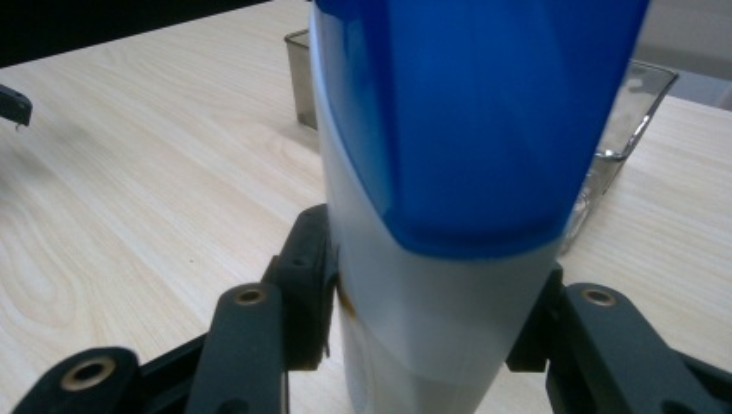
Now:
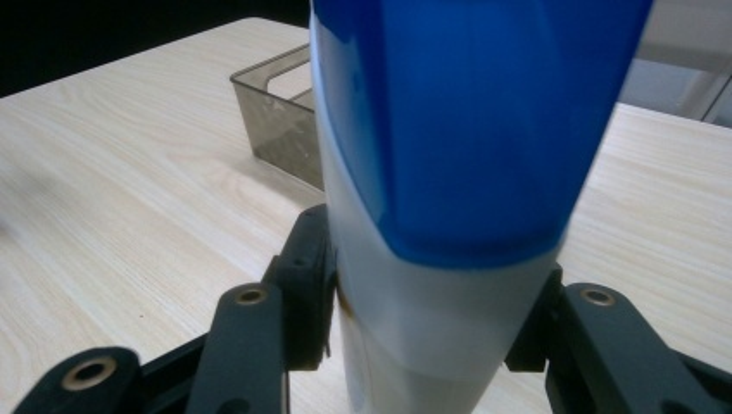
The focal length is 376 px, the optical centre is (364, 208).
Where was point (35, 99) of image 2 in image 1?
[80, 59]
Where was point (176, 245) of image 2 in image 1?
[224, 199]
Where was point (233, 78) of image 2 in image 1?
[288, 38]
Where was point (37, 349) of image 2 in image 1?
[90, 283]
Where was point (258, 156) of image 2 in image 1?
[302, 122]
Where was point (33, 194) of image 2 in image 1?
[81, 143]
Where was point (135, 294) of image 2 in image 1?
[184, 240]
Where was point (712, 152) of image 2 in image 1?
out of view
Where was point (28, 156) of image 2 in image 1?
[75, 109]
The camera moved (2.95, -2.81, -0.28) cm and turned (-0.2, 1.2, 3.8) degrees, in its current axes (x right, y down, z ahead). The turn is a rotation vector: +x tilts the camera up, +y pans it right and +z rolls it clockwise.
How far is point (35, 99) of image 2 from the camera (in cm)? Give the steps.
In image 1: (80, 59)
Lens distortion: small
Without the rotation = (80, 59) rotated by (0.2, -1.2, -3.8) degrees = (58, 75)
Parallax in y = 75 − 99 = -24 px
Pixels from centre = 75 − 208 = -133 px
Depth = (focal length × move down − pixels from centre × move ahead) / parallax = (376 × (-2.81) − (-133) × (-0.28)) / (-24) = (-1056.56 − 37.24) / (-24) = -1093.8 / (-24) = 45.6 cm
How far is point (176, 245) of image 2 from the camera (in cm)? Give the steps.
In image 1: (224, 199)
Lens distortion: small
Without the rotation = (224, 199) rotated by (0.2, -1.2, -3.8) degrees = (215, 207)
Parallax in x = 215 − 176 = 39 px
Pixels from centre = 215 − 364 = -149 px
Depth = (focal length × move right − pixels from centre × move ahead) / parallax = (376 × 2.95 − (-149) × (-0.28)) / 39 = (1109.2 − 41.72) / 39 = 1067.48 / 39 = 27.4 cm
